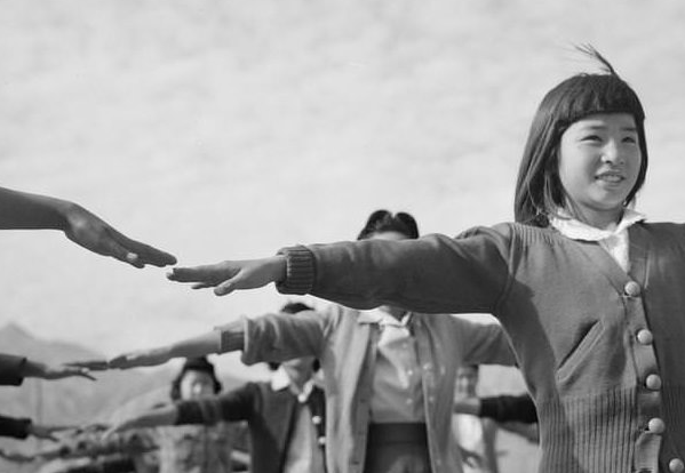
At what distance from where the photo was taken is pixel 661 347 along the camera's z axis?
2259 millimetres

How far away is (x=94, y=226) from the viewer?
220 centimetres

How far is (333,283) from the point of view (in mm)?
2136

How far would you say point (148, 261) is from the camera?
220 centimetres

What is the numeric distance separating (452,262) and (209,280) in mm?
529

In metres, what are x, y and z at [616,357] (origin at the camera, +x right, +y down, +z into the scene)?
(0.54, 0.24, 2.24)

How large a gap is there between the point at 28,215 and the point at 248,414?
281 cm

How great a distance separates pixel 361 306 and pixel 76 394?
4627 mm

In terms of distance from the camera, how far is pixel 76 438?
626cm

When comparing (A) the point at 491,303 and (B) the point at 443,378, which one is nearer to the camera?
(A) the point at 491,303

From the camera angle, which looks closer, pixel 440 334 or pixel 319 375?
pixel 440 334

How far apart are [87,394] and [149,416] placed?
4.81 feet

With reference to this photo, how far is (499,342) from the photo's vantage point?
3.84 m

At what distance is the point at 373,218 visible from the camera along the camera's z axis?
12.5ft

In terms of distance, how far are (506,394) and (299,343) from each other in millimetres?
975

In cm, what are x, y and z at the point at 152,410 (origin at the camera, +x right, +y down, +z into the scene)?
(-83, 77, 502)

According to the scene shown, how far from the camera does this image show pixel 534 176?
2523mm

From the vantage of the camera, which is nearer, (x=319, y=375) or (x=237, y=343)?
(x=237, y=343)

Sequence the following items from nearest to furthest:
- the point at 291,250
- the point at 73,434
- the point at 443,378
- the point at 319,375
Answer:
the point at 291,250, the point at 443,378, the point at 319,375, the point at 73,434

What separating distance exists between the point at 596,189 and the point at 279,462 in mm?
2647

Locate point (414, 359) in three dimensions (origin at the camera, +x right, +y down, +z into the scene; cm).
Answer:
(23, 39, 358)

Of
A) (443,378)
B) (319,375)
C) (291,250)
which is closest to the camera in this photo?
(291,250)

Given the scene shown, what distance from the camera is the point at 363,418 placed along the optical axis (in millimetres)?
3502
